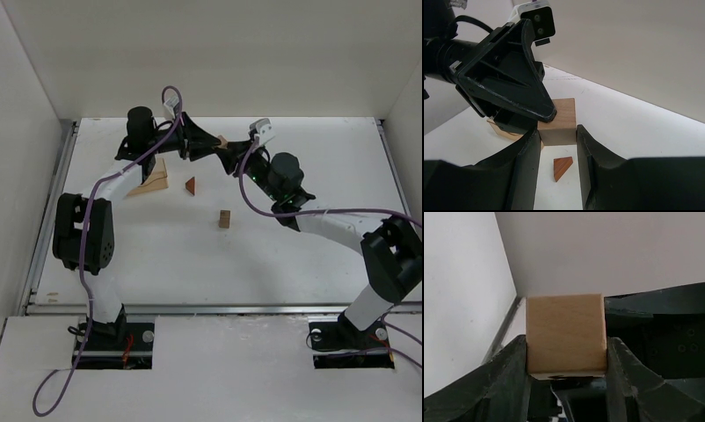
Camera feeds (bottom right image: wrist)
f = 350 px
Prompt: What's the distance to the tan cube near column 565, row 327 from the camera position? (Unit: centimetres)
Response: ~13.2 cm.

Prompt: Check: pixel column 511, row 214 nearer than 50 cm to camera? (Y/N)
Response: N.

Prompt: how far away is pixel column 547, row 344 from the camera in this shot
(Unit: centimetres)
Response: ~13.1 cm.

